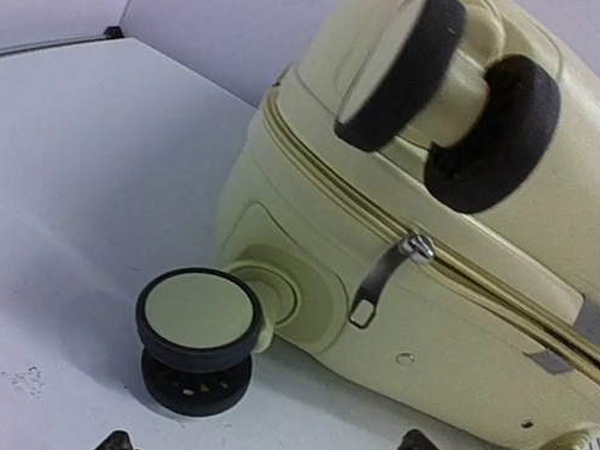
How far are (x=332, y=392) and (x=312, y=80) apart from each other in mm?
180

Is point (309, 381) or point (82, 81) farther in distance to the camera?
point (82, 81)

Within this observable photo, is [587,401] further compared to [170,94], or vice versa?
[170,94]

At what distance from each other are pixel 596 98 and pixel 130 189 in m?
0.294

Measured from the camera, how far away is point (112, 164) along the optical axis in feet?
0.978

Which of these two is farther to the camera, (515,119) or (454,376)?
(454,376)

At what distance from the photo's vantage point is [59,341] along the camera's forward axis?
0.171 meters

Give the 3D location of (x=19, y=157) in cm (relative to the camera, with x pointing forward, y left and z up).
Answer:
(24.4, 19.4, 4.9)

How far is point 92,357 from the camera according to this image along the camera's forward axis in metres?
0.176

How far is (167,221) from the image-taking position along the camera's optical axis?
285 mm

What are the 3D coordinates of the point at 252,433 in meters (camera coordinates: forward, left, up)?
(0.194, 0.023, -0.105)

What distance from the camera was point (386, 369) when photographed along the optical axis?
0.228 meters

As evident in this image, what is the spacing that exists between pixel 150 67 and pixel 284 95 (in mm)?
374

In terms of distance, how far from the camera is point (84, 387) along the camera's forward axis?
0.162 meters

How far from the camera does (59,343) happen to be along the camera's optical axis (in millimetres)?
171

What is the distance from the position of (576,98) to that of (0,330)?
0.917 feet

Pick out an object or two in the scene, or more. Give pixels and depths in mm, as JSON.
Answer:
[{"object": "luggage", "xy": [478, 320], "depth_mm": 188}]

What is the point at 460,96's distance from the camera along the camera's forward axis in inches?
4.34
